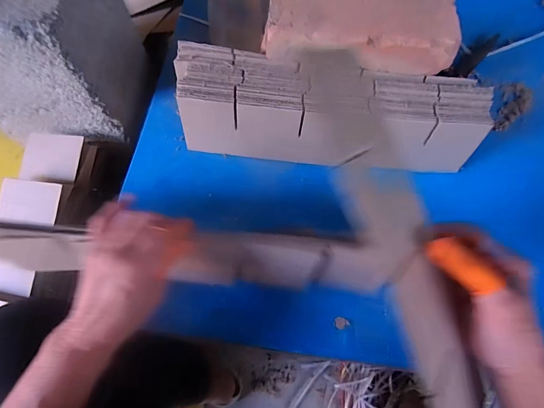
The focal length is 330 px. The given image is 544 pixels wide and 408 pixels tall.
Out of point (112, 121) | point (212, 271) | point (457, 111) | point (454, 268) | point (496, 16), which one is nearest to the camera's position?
point (454, 268)

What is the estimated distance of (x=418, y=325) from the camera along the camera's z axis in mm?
265

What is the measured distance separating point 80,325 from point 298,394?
0.53 m

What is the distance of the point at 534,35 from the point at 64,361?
0.88 m

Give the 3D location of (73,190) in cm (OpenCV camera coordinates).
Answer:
(-32.2, -2.2, 52.8)

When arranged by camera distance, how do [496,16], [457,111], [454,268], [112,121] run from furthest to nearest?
[496,16]
[112,121]
[457,111]
[454,268]

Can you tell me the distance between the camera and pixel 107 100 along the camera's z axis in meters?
0.51

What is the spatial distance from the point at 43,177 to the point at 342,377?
0.67 m

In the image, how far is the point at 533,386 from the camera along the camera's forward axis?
23.9 centimetres

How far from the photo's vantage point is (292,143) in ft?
1.52

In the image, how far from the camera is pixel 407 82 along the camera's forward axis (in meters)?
0.45

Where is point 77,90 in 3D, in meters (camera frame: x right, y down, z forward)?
(-0.276, -0.161, 0.463)

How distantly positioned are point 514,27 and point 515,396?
67.5 cm

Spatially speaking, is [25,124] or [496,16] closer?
[25,124]

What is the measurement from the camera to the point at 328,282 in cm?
38.3

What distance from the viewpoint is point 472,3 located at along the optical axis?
2.092ft

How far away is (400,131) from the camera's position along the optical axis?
17.43 inches

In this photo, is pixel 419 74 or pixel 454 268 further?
pixel 419 74

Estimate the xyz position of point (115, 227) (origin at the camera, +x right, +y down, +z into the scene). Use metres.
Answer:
(-0.142, 0.022, 0.296)

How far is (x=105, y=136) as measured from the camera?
1.897ft

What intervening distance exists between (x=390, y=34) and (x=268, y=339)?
0.41 metres

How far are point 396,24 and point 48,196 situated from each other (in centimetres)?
57.6

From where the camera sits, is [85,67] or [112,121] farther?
[112,121]
